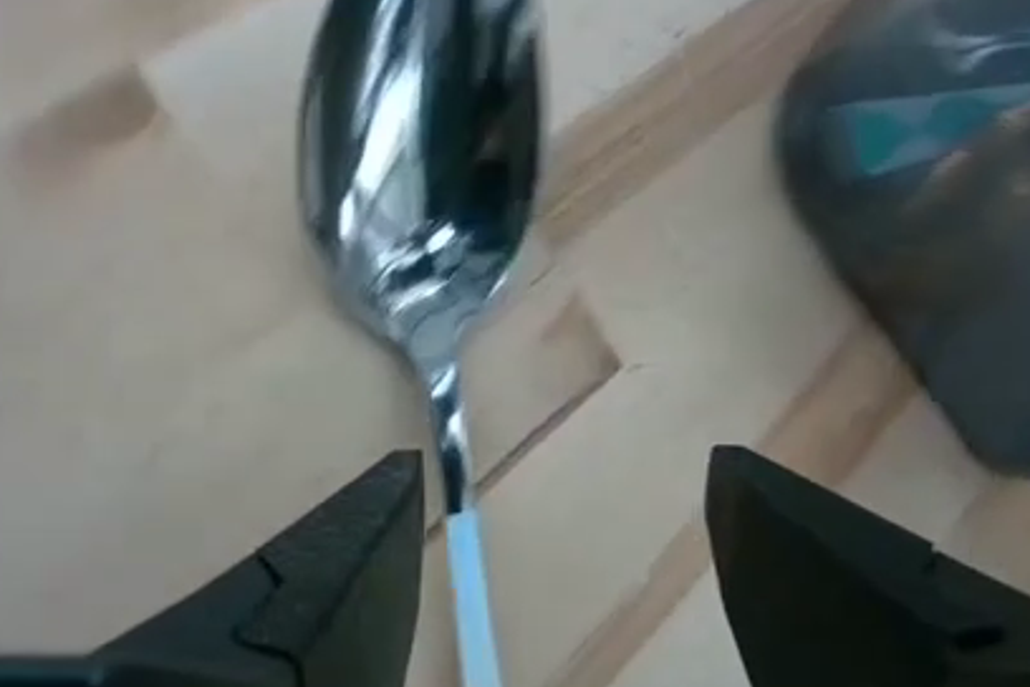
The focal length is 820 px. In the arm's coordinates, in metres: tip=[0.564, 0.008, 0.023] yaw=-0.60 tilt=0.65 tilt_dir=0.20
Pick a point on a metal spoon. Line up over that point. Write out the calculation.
Metal spoon: at (422, 92)
Going straight down, the gripper lands at: (463, 471)
Error right in the image: about -0.017 m
Error up in the image: about 0.055 m
Image right, in the arm's axes = (cos(yaw), sin(yaw)) = (cos(-0.60), sin(-0.60)) = (0.825, -0.565)
Image up, in the arm's axes = (-sin(yaw), cos(yaw)) = (0.565, 0.825)
Move = error right * image right + error up * image up = -0.017 * (0.825, -0.565) + 0.055 * (0.565, 0.825) = (0.017, 0.055) m
New position = tip + move = (0.564, 0.008) + (0.017, 0.055) = (0.581, 0.063) m
Distance to move = sqrt(0.017^2 + 0.055^2) = 0.058 m
Lined up to begin with (within 0.02 m)? 0.058 >= 0.02, so no
